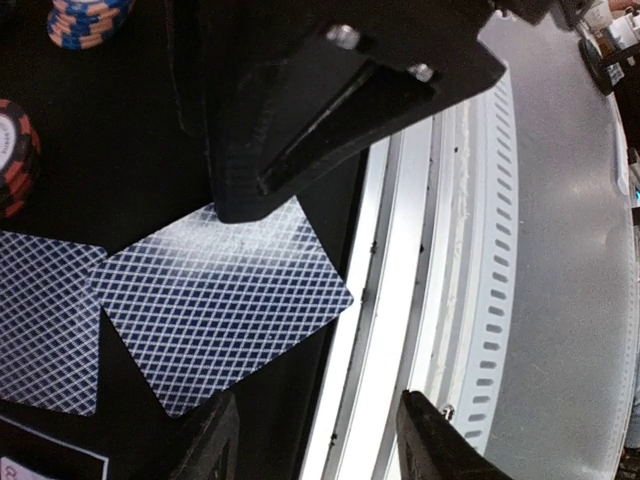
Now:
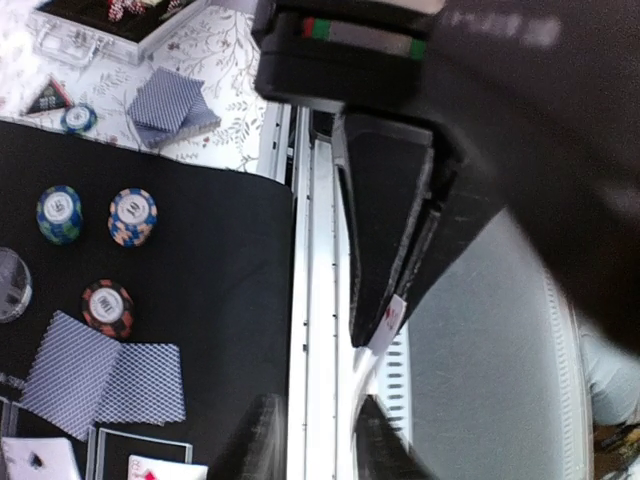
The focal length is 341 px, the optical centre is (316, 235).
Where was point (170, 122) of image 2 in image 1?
out of view
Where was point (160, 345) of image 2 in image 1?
[75, 247]
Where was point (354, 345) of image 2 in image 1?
moved
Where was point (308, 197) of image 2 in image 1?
hidden
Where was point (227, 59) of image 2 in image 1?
out of view
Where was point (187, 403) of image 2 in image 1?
[111, 377]
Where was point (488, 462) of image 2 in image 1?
out of view
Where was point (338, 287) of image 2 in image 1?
[435, 195]
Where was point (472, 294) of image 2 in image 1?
[577, 258]
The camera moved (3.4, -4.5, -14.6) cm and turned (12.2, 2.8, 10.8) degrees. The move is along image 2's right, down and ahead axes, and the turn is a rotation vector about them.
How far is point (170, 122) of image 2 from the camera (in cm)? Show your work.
Match in image 1: out of view, so can't triangulate
Estimated depth ≈ 31.1 cm
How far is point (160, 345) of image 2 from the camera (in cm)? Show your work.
Match in image 1: (75, 247)
Lens distortion: too large to triangulate
Estimated depth ≈ 24.0 cm
